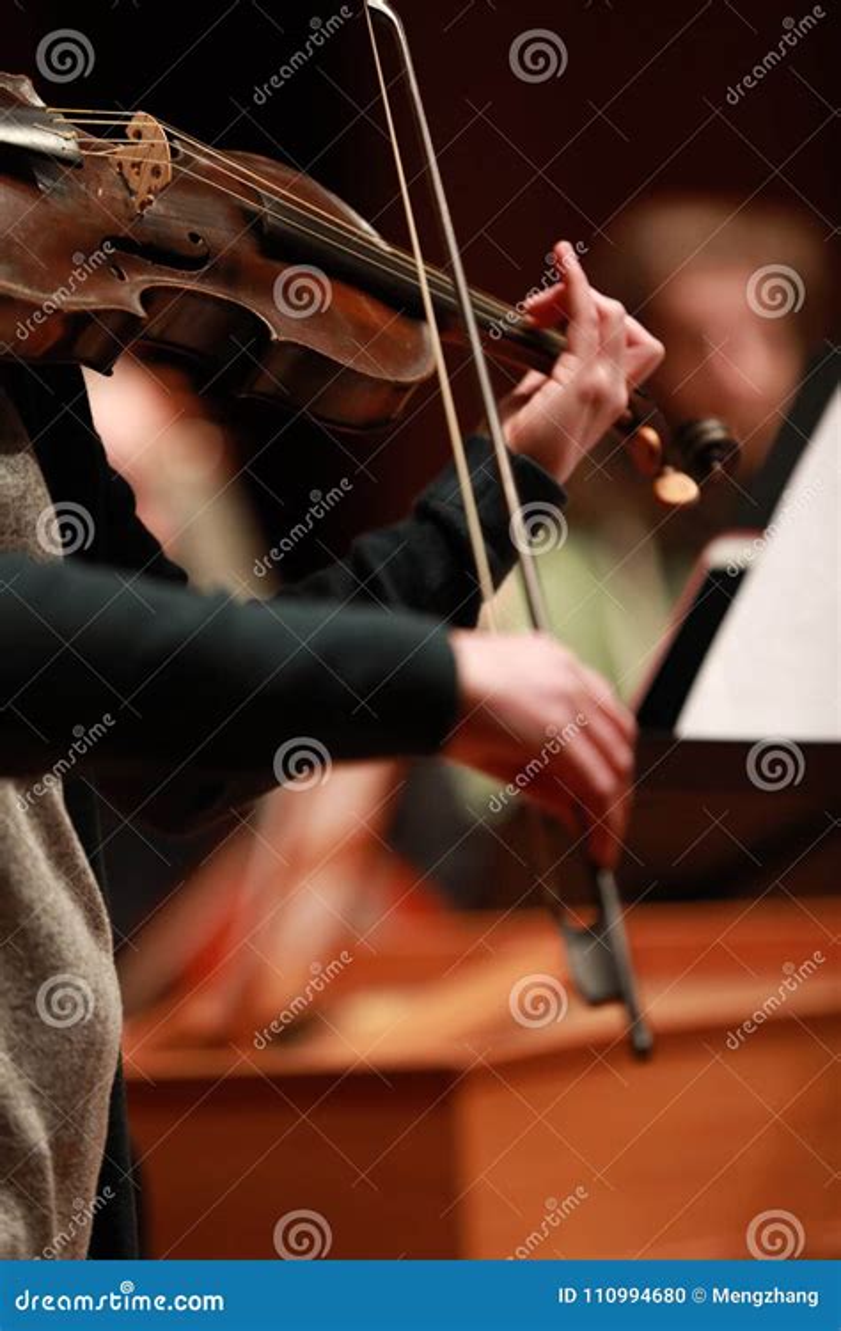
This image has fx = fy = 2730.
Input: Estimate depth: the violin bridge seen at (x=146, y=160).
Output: 123.3 cm
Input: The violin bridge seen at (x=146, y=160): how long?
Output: 4.5 cm
